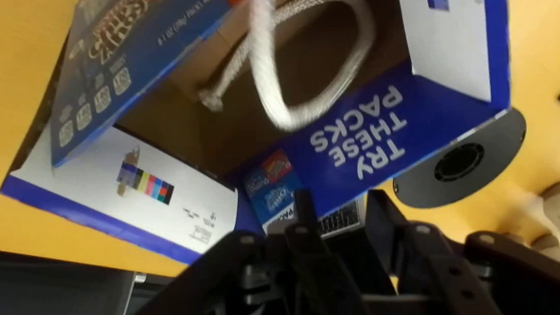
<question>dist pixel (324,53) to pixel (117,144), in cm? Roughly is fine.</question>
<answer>approximately 23 centimeters</answer>
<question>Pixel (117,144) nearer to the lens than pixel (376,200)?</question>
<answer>no</answer>
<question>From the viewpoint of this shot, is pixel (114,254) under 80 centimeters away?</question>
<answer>yes</answer>
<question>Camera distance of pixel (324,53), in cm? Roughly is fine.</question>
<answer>approximately 39 centimeters</answer>
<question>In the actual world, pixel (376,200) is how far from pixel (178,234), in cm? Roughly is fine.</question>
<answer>approximately 16 centimeters</answer>
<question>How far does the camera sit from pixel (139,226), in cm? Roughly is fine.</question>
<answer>approximately 24 centimeters</answer>
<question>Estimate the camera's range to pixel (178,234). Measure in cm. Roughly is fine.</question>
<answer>approximately 27 centimeters</answer>
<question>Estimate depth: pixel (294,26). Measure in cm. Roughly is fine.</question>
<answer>approximately 39 centimeters</answer>
